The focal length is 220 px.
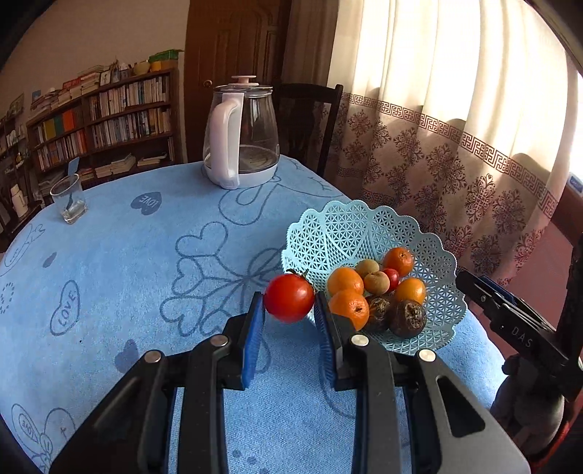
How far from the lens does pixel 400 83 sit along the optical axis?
24.33 inches

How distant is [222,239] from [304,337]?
6.55 inches

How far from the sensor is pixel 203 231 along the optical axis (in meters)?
0.296

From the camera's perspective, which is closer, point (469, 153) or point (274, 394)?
point (274, 394)

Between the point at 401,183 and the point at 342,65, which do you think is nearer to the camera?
the point at 401,183

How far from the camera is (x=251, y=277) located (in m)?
0.249

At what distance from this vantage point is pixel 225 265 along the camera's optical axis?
25.7 cm

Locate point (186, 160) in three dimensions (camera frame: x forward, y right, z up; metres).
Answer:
(1.763, -0.923, 0.715)

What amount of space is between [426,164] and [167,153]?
1.835 m

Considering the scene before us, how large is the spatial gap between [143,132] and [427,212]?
196.0cm

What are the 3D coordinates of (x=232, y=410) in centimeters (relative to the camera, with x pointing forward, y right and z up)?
(14.0, -4.7, -13.8)

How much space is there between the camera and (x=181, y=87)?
4.491 ft

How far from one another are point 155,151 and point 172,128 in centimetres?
27.1

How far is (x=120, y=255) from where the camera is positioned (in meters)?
0.243

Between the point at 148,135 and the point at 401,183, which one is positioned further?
the point at 148,135

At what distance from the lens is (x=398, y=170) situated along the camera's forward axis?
0.828 m

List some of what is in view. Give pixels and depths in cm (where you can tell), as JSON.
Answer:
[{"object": "glass kettle", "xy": [242, 135]}, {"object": "small red fruit", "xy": [391, 278], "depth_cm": 23.4}, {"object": "patterned curtain", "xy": [456, 128], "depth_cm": 52.6}, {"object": "tumbler", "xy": [68, 199]}, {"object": "tomato", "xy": [289, 298], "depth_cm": 11.1}, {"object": "basket", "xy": [328, 233], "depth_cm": 28.6}]

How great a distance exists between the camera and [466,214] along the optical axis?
47.1 cm
